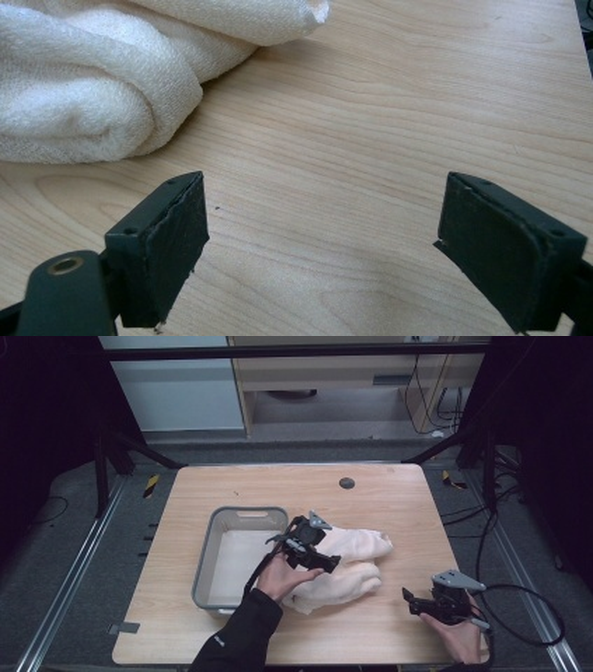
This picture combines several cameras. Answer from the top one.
[INFO] distance from camera to the towel at 90,78: 13.0 centimetres
[INFO] distance camera to the surface at 64,174: 14.9 centimetres
[INFO] depth order the surface at 558,291 vs the surface at 298,41 - farther: the surface at 298,41
[INFO] camera range to the surface at 94,58: 12.4 centimetres
[INFO] the surface at 239,269 distance from viewpoint: 12.4 centimetres
